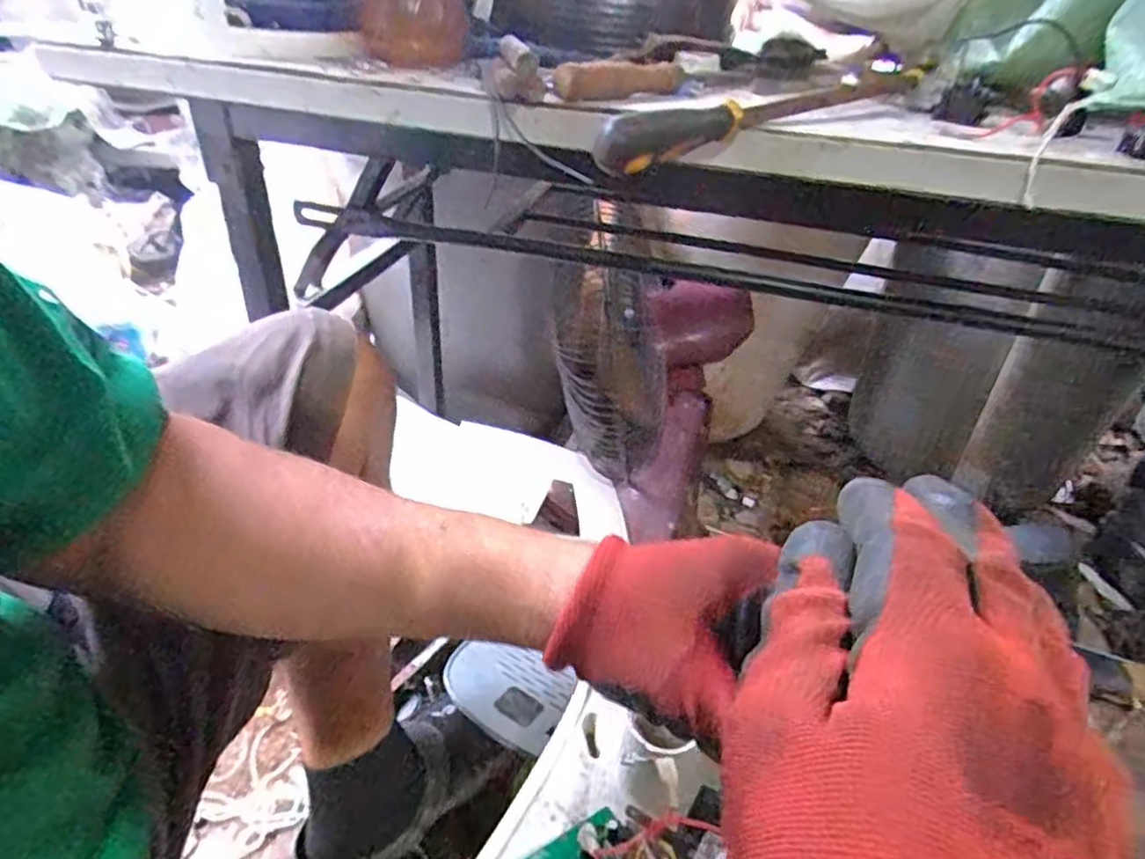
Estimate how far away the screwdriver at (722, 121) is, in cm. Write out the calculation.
Opposite edges: (596, 166), (919, 68)
Physical size across the line of sight ≈ 23.2 cm
Apparent size = sqrt((919 - 596)^2 + (166 - 68)^2) = 338 px
Focal length ≈ 680 px
Distance from the camera = focal length * physical size / apparent size = 680 * 23.2 / 338 = 46.7 cm
